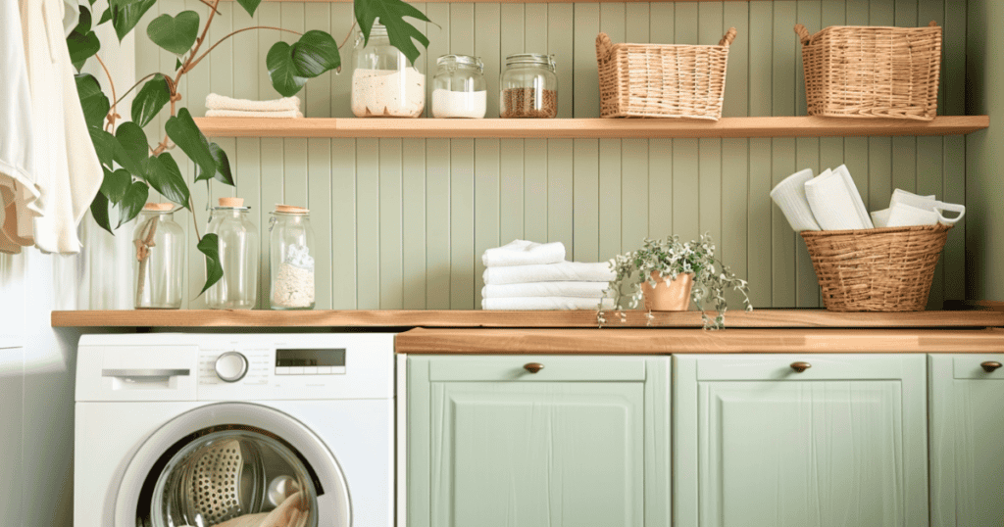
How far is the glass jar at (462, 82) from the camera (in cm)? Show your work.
Endpoints: (458, 54), (458, 118)
True span ≈ 19.1 cm
Span in pixels = 118 - 54 = 64 px
Focal length ≈ 660 px
Depth = focal length * true span / span in pixels = 660 * 19.1 / 64 = 197.0 cm
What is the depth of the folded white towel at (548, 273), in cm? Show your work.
Endpoints: (483, 275), (613, 270)
True span ≈ 36.6 cm
Span in pixels = sqrt((613 - 483)^2 + (275 - 270)^2) = 130 px
Depth = focal length * true span / span in pixels = 660 * 36.6 / 130 = 185.8 cm
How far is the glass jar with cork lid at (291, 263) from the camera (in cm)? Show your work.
Endpoints: (289, 205), (291, 309)
True span ≈ 30.2 cm
Span in pixels = sqrt((291 - 289)^2 + (309 - 205)^2) = 104 px
Depth = focal length * true span / span in pixels = 660 * 30.2 / 104 = 191.7 cm
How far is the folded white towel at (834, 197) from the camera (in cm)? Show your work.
Endpoints: (825, 170), (853, 229)
True span ≈ 18.5 cm
Span in pixels = sqrt((853 - 825)^2 + (229 - 170)^2) = 65 px
Depth = focal length * true span / span in pixels = 660 * 18.5 / 65 = 187.8 cm
